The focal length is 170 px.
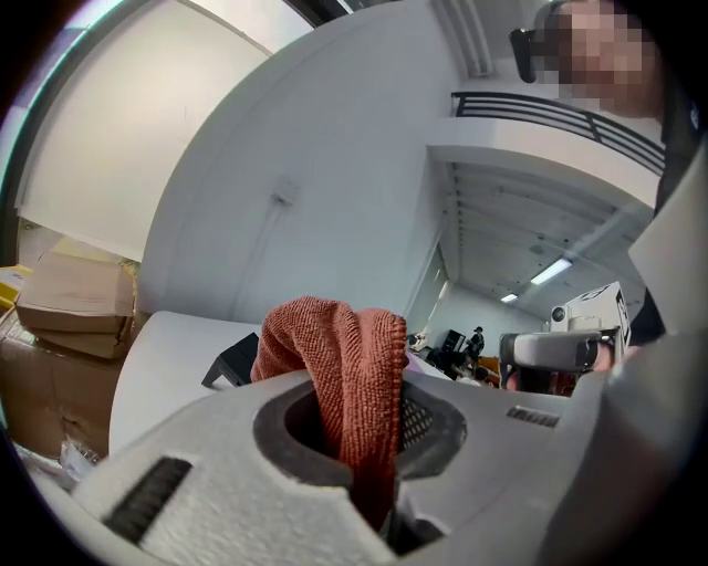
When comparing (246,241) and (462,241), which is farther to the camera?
(462,241)

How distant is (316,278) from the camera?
81.7 centimetres

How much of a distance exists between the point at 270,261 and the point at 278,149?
414 mm

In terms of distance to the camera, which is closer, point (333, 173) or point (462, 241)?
point (333, 173)

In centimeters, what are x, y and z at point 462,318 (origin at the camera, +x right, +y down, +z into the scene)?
(314.7, 104.7, 425.5)

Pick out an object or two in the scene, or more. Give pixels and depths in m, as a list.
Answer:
- cloth (345, 352): 0.079 m
- phone (229, 362): 0.223 m

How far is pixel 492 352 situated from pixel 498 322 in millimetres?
868

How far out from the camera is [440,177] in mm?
1443

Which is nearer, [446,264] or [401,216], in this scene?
[401,216]

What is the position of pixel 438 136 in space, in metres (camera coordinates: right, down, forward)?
(0.725, -1.250, 1.060)

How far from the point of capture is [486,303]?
4.065m

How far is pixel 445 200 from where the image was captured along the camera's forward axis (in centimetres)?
179.5

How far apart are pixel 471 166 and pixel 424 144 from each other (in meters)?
0.660

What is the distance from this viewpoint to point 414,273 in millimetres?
1836

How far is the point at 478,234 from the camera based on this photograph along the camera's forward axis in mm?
2346

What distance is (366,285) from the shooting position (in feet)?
3.876

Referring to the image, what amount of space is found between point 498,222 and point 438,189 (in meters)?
1.091

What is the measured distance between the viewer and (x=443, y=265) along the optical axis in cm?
360.9
